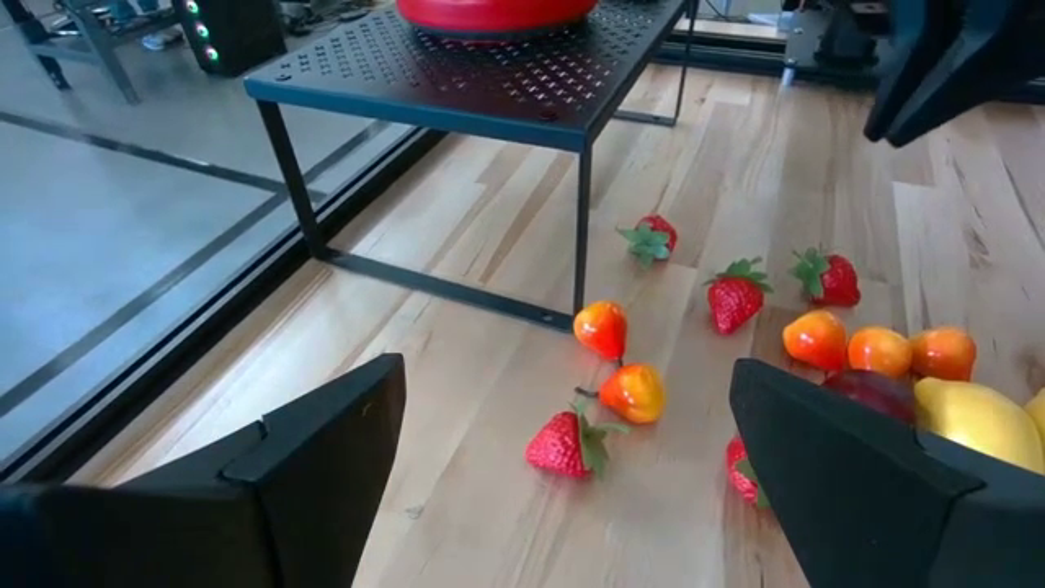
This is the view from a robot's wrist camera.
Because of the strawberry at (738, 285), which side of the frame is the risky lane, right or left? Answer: right
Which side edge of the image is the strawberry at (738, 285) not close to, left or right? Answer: left
